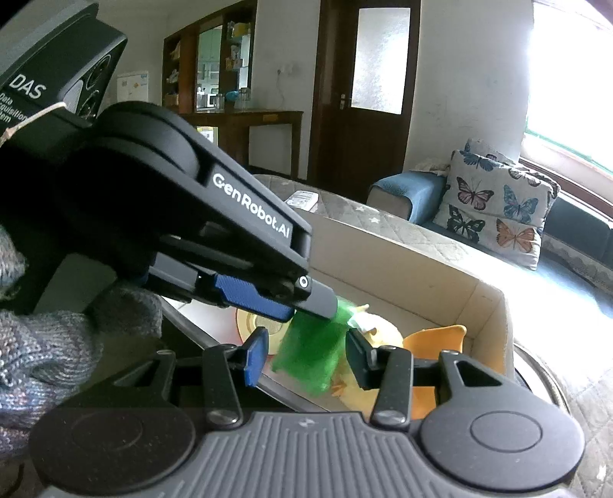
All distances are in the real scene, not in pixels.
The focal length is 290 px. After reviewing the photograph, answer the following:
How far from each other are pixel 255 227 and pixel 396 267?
0.711 ft

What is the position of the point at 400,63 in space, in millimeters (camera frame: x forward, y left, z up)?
(1793, -762, 1643)

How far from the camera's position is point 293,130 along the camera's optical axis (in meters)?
2.299

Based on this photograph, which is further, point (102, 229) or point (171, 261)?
point (171, 261)

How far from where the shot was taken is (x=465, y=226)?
1252 mm

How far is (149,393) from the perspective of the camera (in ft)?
0.197

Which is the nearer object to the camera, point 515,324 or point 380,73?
point 515,324

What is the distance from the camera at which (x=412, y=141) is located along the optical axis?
1713 mm

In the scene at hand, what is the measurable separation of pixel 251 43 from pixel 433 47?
181.6 cm

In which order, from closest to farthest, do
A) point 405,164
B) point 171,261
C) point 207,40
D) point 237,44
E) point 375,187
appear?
1. point 171,261
2. point 375,187
3. point 405,164
4. point 237,44
5. point 207,40

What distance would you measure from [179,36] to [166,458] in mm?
4734

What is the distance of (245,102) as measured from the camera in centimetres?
235.7

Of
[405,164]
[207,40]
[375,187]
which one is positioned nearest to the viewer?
[375,187]

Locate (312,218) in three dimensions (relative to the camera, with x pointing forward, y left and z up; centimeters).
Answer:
(29.9, -0.5, 4.9)

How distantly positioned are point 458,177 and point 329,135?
1373 millimetres

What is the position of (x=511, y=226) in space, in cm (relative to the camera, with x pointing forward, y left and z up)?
(113.3, -100.8, 19.2)

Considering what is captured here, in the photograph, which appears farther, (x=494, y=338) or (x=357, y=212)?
(x=357, y=212)

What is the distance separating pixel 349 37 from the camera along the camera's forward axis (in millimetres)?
1857

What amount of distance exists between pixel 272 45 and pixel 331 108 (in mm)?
890

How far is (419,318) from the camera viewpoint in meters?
0.272

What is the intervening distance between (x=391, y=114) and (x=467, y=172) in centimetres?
98.2

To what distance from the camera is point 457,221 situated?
1279mm

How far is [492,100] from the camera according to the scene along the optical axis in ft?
4.118
